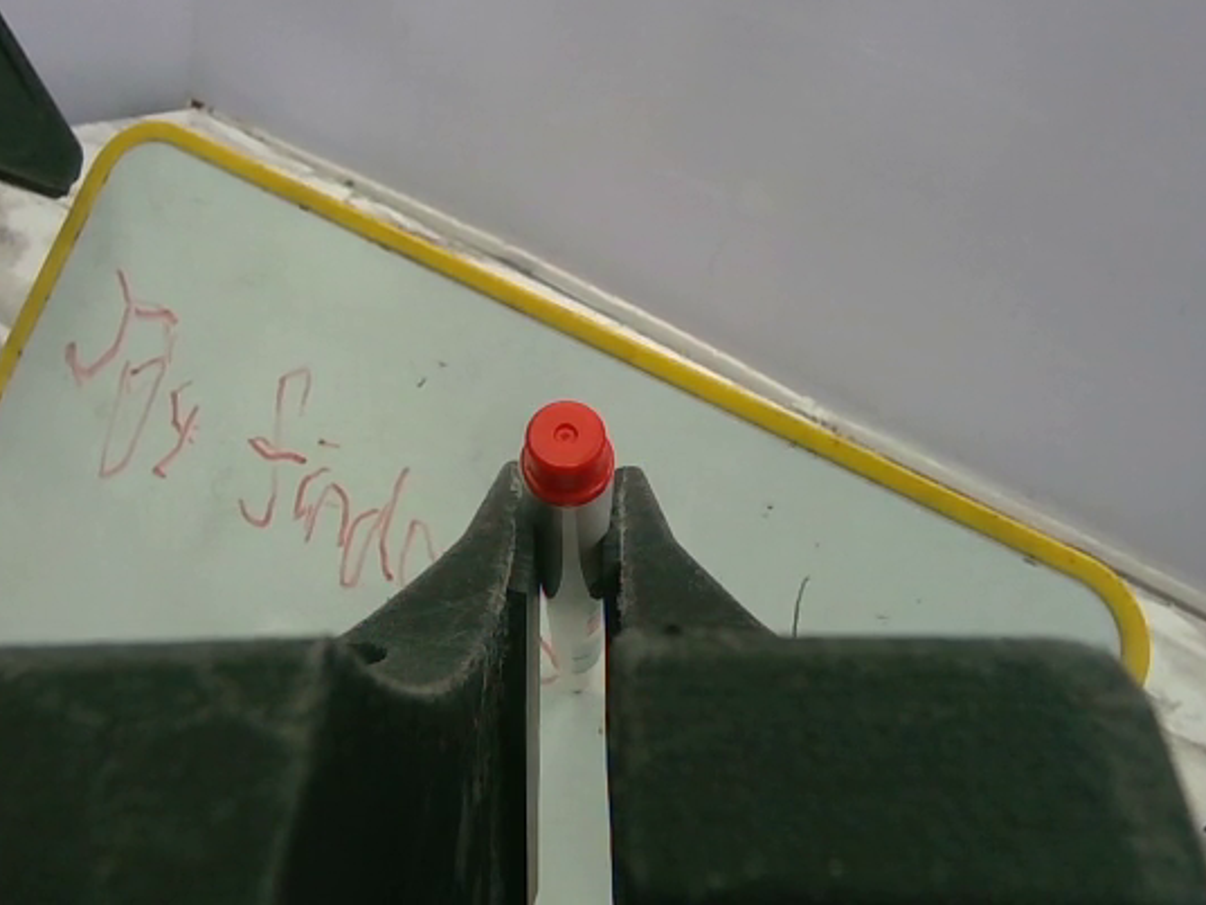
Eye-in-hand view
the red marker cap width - 0.010 meters
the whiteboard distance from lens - 0.236 meters
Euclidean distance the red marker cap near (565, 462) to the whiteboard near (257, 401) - 0.165 meters
